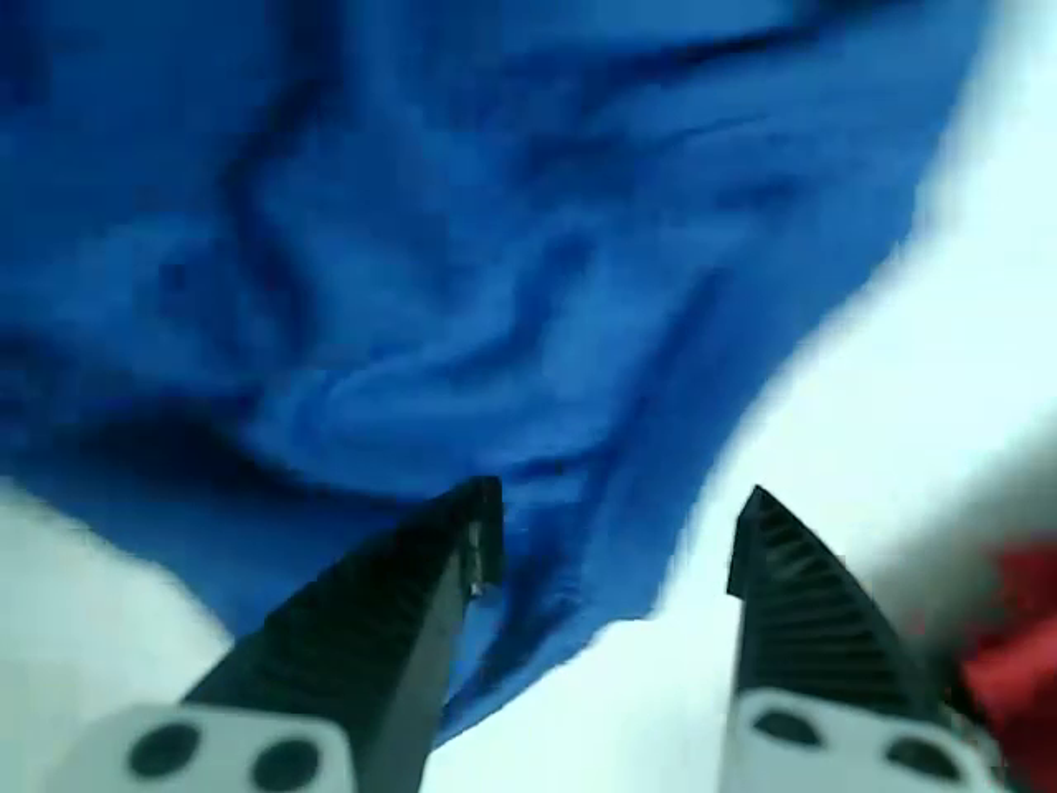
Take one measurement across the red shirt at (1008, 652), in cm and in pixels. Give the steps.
True size: about 4.8 cm
Edge pixels: (1008, 547), (1008, 759)
Size in pixels = 759 - 547 = 212 px
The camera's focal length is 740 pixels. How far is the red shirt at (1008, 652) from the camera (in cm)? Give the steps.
Depth = focal length * true size / size in pixels = 740 * 4.8 / 212 = 16.8 cm
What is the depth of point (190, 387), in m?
0.168
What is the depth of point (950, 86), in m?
0.153
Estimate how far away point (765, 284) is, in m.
0.170
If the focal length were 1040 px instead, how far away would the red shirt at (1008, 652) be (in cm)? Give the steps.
Depth = focal length * true size / size in pixels = 1040 * 4.8 / 212 = 23.5 cm
